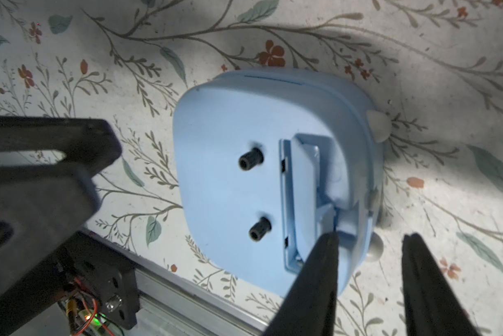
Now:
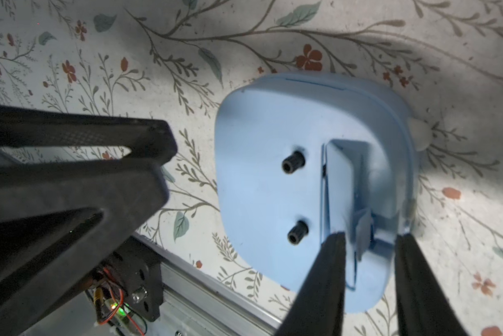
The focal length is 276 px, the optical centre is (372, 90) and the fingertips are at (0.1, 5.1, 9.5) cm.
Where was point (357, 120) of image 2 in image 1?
[313, 115]
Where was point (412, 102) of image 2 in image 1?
[374, 94]
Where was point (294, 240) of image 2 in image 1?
[256, 237]
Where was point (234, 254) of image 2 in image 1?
[209, 256]
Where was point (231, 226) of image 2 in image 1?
[195, 226]
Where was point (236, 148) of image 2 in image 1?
[194, 147]
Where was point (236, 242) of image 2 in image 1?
[200, 243]
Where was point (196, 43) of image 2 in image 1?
[157, 43]
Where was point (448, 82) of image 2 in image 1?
[407, 73]
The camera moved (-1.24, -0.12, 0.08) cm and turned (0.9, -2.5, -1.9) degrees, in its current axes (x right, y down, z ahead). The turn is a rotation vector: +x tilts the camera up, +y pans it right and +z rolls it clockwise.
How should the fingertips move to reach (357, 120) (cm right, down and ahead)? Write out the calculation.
In image 1: (313, 115)
Lens distortion: small
With the camera's turn undone = (313, 115) rotated by (-0.9, 2.5, 1.9) degrees = (325, 117)
Disparity in x = 325 - 357 = -32 px
Pixels from centre = 325 - 372 = -47 px
Depth = (focal length * move right - pixels from centre * move ahead) / disparity = (276 * (-1.24) - (-47) * 0.08) / (-32) = (-342.24 - (-3.76)) / (-32) = -338.48 / (-32) = 10.6 cm
Right of the camera = (x - centre x) * depth / focal length = (357 - 372) * 10.6 / 276 = -0.6 cm
Down from the camera = (y - centre y) * depth / focal length = (120 - 90) * 10.6 / 276 = 1.2 cm
Offset = (right, down, depth) - fingertips = (-0.6, 1.2, 10.6) - (0.1, 5.1, 9.5) = (-0.7, -3.9, 1.1) cm
Between the fingers? no
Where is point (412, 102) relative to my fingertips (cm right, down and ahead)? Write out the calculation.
In image 1: (374, 94)
Lens distortion: small
With the camera's turn undone = (374, 94) rotated by (-0.9, 2.5, 1.9) degrees = (386, 99)
Disparity in x = 386 - 412 = -26 px
Pixels from centre = 386 - 372 = 14 px
Depth = (focal length * move right - pixels from centre * move ahead) / disparity = (276 * (-1.24) - 14 * 0.08) / (-26) = (-342.24 - 1.12) / (-26) = -343.36 / (-26) = 13.2 cm
Right of the camera = (x - centre x) * depth / focal length = (412 - 372) * 13.2 / 276 = 1.9 cm
Down from the camera = (y - centre y) * depth / focal length = (102 - 90) * 13.2 / 276 = 0.6 cm
Offset = (right, down, depth) - fingertips = (1.9, 0.6, 13.2) - (0.1, 5.1, 9.5) = (1.8, -4.5, 3.7) cm
Between the fingers? no
